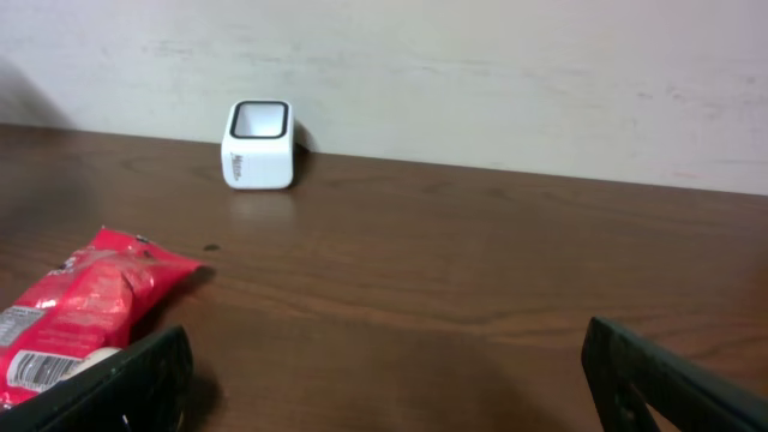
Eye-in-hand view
Input: Does the right side of the frame lie nearer to the red stick packet seen at 73,316 than the left side does?
Output: no
Input: If the black barcode seen at 39,367 were pushed farther away from the gripper in the camera view, which side of the gripper would it end up on, right or left?
Output: left
